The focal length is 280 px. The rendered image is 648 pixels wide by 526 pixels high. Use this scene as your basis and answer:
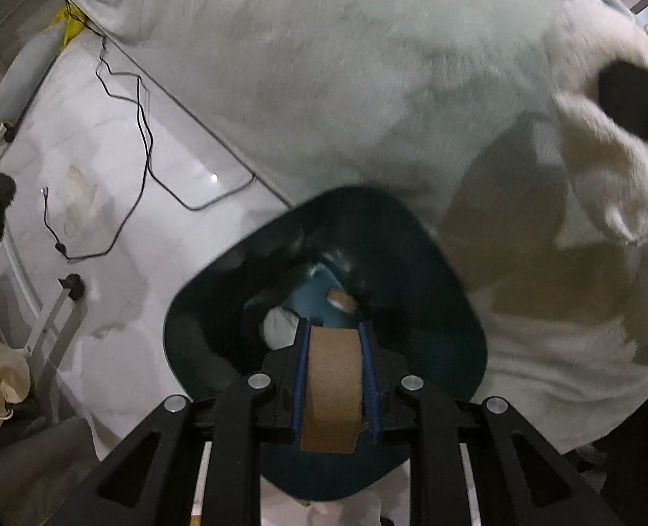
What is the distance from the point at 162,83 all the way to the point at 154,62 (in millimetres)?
47

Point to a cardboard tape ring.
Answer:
(331,388)

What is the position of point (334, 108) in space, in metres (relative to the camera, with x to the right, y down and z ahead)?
(0.007, -0.106, 0.174)

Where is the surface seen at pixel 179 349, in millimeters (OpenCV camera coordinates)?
(-106, 64, 182)

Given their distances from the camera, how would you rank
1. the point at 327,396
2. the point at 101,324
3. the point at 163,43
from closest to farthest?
the point at 327,396 → the point at 163,43 → the point at 101,324

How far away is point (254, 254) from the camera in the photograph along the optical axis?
0.700 feet

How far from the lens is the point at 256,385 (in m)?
0.077

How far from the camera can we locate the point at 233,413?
0.064m

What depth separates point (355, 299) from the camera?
0.455 metres

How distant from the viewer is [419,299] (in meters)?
0.292

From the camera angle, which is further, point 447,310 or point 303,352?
point 447,310

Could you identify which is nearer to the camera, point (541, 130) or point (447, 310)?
point (541, 130)

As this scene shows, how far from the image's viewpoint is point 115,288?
0.414 meters

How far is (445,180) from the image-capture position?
158 mm

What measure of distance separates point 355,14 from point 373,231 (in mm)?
189

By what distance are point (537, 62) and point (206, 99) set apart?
14.05 inches

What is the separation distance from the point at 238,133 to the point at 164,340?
0.863ft

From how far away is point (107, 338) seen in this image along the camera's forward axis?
15.71 inches
